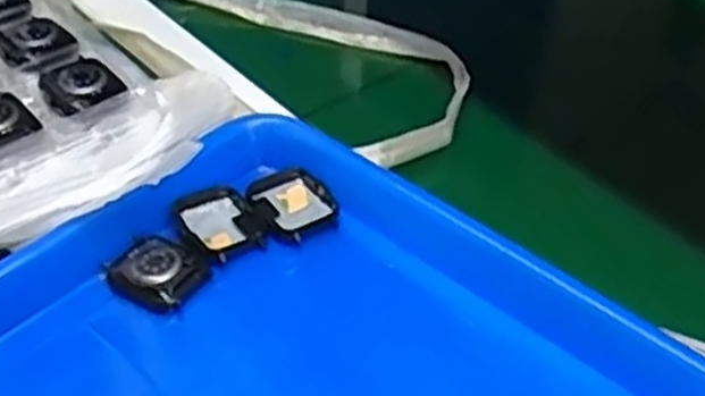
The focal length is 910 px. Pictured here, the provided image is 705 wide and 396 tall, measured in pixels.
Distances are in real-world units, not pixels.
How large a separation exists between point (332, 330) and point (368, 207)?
73 mm

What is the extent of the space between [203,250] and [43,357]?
0.090 metres

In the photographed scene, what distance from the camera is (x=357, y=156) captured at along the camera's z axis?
1.583 ft

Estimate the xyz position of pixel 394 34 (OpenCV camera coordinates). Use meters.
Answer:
(0.026, -0.103, 0.590)

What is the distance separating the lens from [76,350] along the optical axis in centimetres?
41.4

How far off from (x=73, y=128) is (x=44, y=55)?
0.069 m

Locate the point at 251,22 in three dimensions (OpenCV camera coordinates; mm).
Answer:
(-69, -117, 625)

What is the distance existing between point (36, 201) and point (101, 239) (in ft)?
0.117

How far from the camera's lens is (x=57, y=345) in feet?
1.361

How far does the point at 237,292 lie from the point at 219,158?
8.1 centimetres

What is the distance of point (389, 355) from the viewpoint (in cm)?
41.8

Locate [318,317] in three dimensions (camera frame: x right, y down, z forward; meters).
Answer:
(-0.016, 0.057, 0.427)

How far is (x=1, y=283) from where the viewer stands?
413 mm

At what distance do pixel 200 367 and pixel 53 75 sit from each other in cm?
19.0

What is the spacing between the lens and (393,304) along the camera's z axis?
0.432 m

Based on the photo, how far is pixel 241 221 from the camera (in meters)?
0.467

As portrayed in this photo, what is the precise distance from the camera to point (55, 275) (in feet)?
1.398

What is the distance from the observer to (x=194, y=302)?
1.404ft
